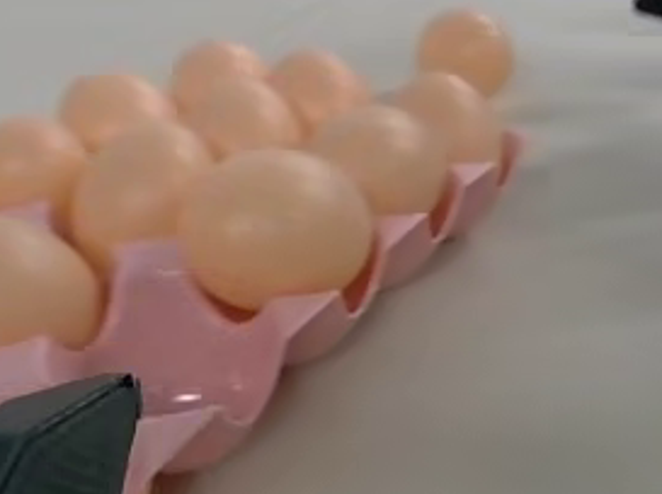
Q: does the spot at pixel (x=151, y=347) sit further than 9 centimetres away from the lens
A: yes
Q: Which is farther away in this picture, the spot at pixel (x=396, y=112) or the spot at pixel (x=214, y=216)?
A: the spot at pixel (x=396, y=112)
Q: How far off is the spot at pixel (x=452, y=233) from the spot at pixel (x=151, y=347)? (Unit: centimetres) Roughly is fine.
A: 12 centimetres
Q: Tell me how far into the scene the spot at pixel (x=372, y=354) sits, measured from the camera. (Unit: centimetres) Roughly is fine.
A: 26 centimetres
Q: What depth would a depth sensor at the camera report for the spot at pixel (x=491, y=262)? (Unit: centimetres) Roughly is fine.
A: 30 centimetres
